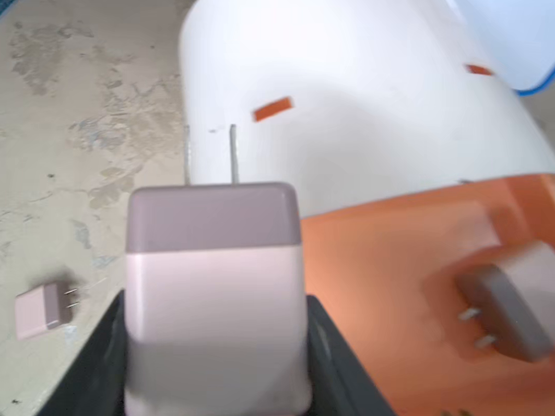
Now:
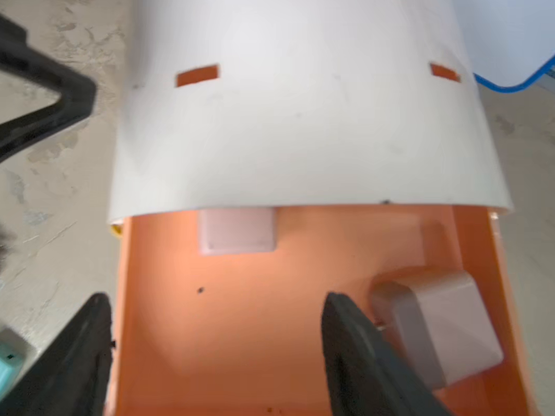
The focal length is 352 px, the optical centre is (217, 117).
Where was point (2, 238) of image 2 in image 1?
[73, 283]
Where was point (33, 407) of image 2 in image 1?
on the gripper
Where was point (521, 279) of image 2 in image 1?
out of view
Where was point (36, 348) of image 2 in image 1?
hidden
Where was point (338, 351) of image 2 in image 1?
on the gripper
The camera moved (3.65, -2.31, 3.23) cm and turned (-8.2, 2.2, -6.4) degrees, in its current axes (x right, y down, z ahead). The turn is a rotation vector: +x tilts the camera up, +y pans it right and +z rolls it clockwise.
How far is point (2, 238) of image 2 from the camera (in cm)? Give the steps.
Same point in image 1: (73, 283)
Lens distortion: small, but non-square pixels can throw off triangulation
Depth: about 37.2 cm
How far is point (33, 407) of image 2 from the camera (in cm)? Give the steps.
Same point in image 1: it moves with the camera, so can't triangulate
Depth: about 6.0 cm
